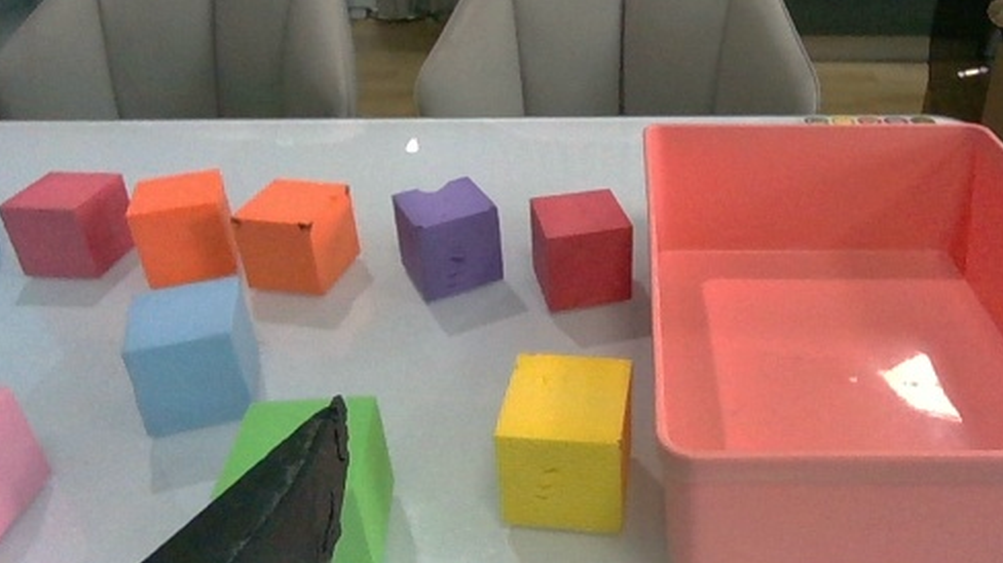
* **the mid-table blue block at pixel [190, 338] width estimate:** 7.2 cm
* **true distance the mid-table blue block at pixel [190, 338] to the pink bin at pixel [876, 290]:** 44.4 cm
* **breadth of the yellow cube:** 6.2 cm
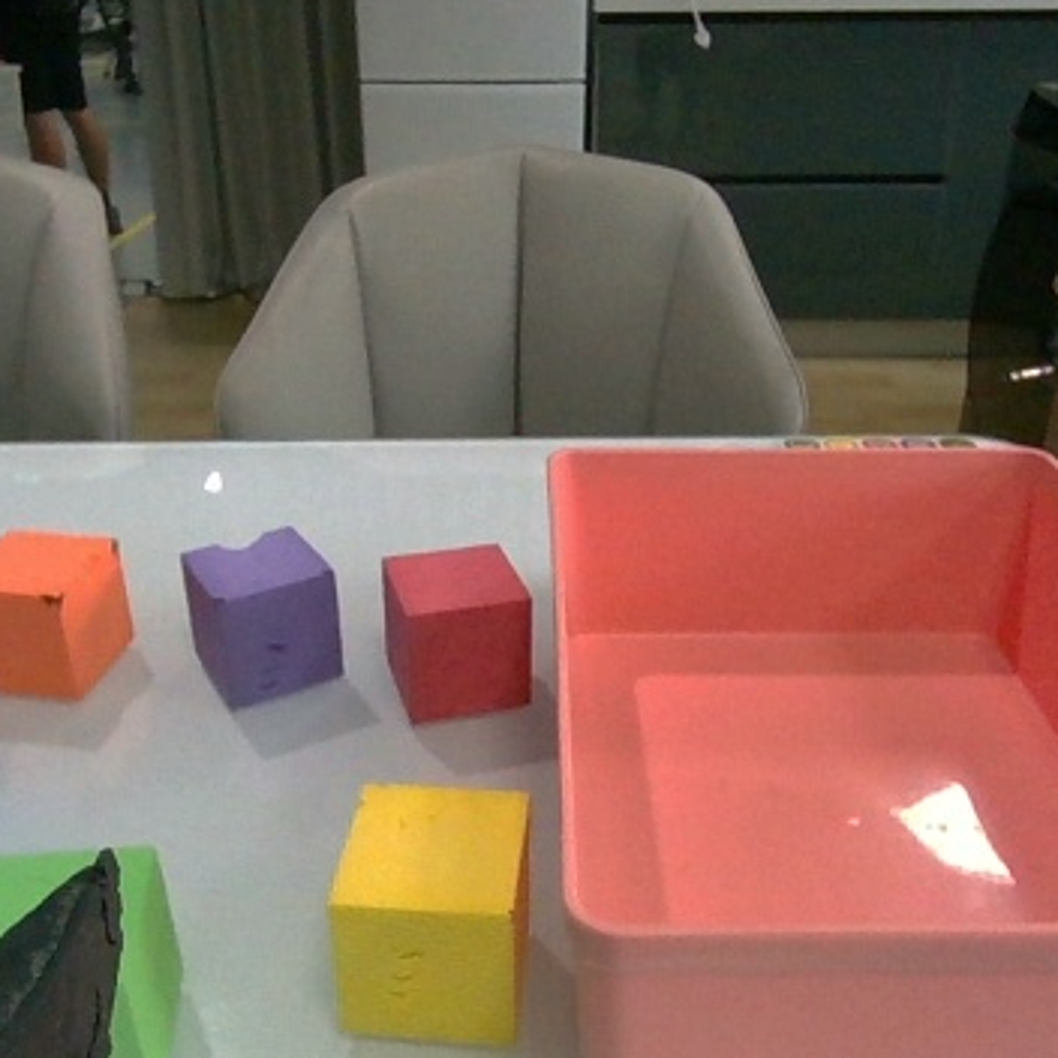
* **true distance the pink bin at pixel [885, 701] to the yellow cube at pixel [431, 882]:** 28.8 cm
